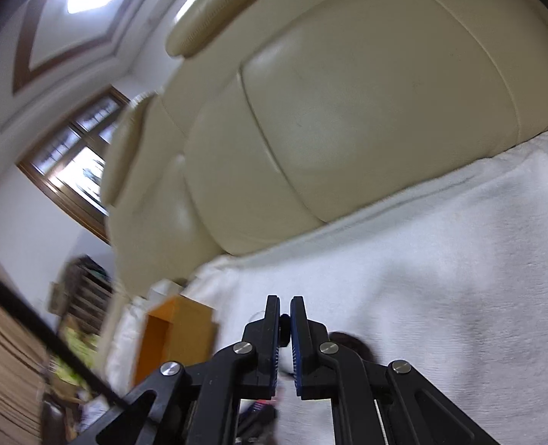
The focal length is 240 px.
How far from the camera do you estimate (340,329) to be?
0.592 ft

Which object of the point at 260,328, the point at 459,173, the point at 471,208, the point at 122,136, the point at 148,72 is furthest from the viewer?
the point at 148,72

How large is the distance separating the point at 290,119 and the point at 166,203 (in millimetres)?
381

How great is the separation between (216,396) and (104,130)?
13.671ft

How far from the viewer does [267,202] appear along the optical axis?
30.4 cm

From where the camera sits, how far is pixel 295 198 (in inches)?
10.90

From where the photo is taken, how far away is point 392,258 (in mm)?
189

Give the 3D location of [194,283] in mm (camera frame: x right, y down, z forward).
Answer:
(-172, 129, 475)

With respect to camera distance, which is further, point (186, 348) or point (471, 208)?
point (186, 348)

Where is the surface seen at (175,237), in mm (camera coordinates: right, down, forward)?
(-222, 32, 497)

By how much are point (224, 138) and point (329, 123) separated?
0.161 metres

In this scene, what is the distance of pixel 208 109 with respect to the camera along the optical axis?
1.166 ft

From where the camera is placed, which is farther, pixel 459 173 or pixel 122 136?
pixel 122 136

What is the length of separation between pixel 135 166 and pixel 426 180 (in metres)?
0.750

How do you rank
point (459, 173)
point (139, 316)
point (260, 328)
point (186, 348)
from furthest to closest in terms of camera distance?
point (139, 316) → point (186, 348) → point (459, 173) → point (260, 328)

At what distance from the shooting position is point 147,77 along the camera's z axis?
10.958 ft

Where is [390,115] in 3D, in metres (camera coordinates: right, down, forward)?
(0.111, -0.107, 0.191)

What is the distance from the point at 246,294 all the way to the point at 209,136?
0.824ft

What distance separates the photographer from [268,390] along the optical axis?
6.1cm

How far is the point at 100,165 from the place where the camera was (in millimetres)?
2667

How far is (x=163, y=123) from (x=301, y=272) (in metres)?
0.519

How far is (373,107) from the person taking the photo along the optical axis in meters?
0.196

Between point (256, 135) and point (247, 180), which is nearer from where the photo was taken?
point (256, 135)
